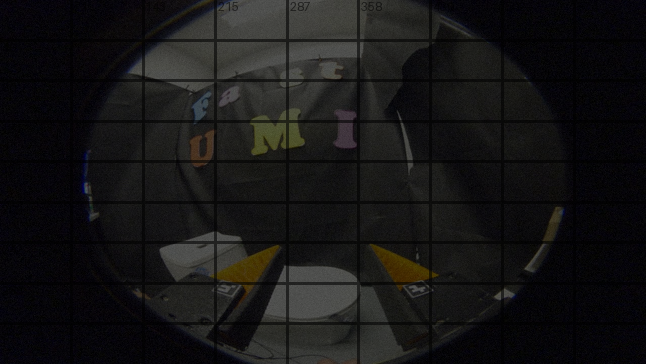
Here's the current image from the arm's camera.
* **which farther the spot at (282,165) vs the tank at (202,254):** the spot at (282,165)
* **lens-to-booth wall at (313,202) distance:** 108 cm
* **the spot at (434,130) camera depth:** 59 cm
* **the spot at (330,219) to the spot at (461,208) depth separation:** 61 cm
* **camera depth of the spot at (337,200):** 108 cm
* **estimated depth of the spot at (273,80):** 106 cm
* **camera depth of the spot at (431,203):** 67 cm
